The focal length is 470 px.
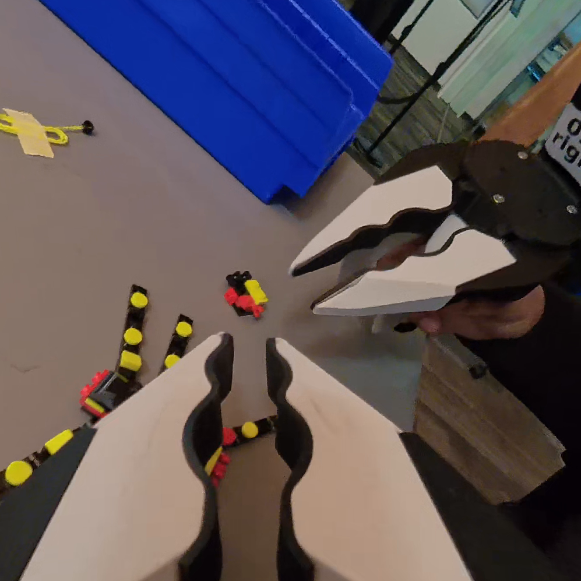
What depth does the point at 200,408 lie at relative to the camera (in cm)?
9.7

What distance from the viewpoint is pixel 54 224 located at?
24.1 cm

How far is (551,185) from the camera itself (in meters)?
0.276

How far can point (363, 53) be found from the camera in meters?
0.516

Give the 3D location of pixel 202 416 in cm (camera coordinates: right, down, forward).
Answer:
(-1.9, 2.8, 9.6)

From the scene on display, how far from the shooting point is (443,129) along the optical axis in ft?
16.772

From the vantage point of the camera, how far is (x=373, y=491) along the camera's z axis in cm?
7.7

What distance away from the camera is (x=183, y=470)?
0.260ft

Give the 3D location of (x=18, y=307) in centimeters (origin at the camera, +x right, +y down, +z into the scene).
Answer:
(-11.7, 1.0, 19.5)

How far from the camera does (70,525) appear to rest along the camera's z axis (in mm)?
66

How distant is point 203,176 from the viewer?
0.363 meters

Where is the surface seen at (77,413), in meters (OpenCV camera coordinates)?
(-0.088, 0.051, 0.179)
